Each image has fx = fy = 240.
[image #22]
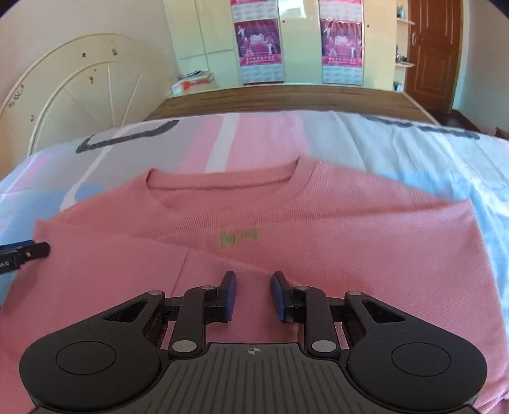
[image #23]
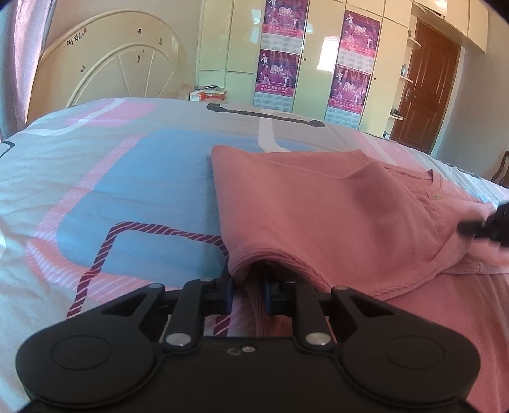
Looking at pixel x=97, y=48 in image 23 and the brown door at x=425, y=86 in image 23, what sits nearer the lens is pixel x=97, y=48 in image 23.
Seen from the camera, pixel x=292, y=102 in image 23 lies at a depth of 221.8 centimetres.
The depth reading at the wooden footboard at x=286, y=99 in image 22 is 137.6 centimetres.
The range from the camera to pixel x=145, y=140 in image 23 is 28.9 centimetres.
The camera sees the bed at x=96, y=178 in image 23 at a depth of 21.3 centimetres.
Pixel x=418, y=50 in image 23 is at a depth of 188.2 centimetres.
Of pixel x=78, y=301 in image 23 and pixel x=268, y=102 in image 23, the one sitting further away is pixel x=268, y=102 in image 23.
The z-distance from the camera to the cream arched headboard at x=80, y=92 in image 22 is 85.6 centimetres.
